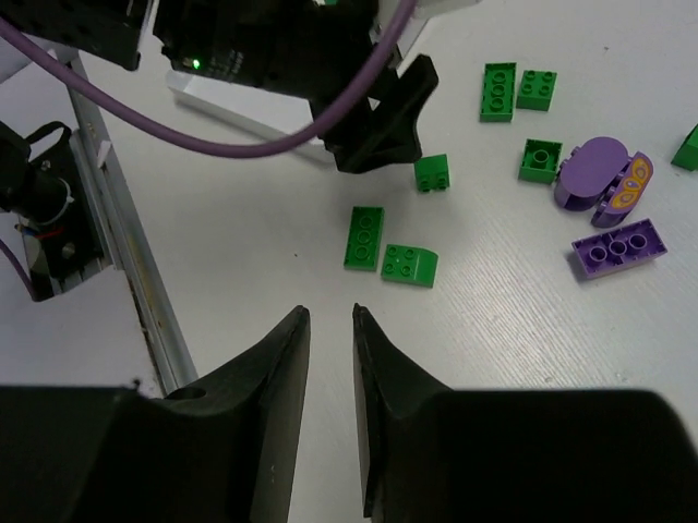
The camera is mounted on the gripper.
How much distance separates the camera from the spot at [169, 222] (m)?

0.508 metres

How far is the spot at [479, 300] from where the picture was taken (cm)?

38.8 centimetres

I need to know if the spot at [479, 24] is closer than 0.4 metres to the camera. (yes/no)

No

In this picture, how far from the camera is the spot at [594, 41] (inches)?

17.2 inches

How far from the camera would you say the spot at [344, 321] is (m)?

0.415 metres

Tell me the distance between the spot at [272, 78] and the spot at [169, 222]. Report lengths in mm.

307 millimetres

